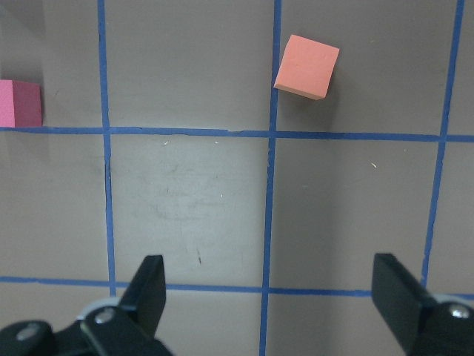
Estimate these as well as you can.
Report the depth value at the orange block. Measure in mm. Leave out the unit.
418
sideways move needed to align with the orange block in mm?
right 59
